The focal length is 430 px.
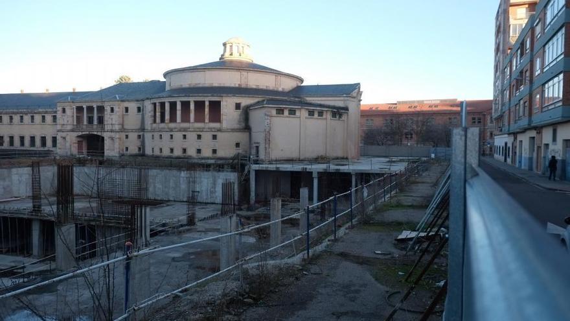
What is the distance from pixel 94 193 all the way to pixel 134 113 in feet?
73.3

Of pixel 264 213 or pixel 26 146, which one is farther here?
pixel 26 146

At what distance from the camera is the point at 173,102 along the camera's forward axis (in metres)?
49.8

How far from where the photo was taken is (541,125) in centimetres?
3303

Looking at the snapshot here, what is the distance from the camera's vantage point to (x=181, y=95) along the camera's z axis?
48.2 m

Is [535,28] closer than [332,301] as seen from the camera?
No

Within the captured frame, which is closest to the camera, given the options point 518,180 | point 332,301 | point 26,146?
point 332,301

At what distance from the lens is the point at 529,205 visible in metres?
16.4

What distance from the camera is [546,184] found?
2583 centimetres

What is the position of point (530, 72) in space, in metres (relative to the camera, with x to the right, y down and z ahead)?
(20.75, -7.46, 36.03)

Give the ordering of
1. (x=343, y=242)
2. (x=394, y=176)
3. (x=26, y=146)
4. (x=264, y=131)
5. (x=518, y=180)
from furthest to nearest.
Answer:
(x=26, y=146) > (x=264, y=131) > (x=518, y=180) > (x=394, y=176) > (x=343, y=242)

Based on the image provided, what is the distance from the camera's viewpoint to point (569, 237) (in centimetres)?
336

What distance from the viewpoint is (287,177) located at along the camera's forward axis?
4100 centimetres

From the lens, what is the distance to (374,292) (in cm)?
711

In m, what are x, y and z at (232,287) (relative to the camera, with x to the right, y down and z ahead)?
(-0.84, 2.04, 6.84)

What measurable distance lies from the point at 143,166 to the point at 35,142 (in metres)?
33.7

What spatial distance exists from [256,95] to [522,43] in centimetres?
2747

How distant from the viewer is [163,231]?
25797 millimetres

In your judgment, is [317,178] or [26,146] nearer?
[317,178]

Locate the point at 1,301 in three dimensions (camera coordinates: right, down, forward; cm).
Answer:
(-325, 161, 488)

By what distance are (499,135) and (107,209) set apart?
182 ft

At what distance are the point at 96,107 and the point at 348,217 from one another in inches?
2007

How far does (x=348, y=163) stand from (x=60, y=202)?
1105 inches
